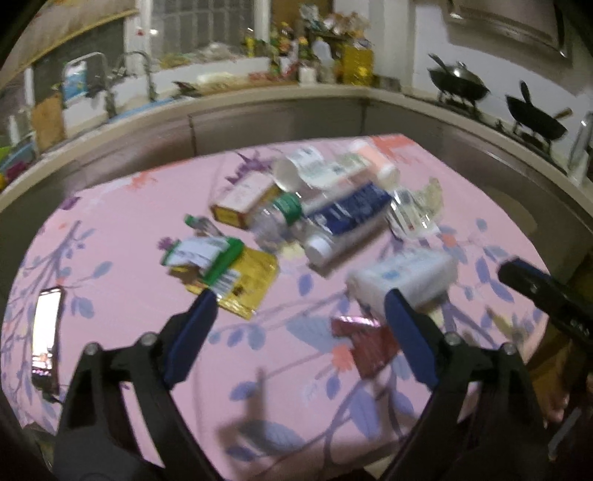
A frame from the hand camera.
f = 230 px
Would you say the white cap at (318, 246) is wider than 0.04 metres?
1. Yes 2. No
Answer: 2. No
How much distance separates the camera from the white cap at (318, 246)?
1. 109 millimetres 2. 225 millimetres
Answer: 2. 225 millimetres
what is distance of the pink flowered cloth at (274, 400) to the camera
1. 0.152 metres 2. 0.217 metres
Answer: 1. 0.152 metres
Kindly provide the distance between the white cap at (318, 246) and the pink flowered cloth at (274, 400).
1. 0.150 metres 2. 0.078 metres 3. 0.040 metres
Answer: 1. 0.150 metres
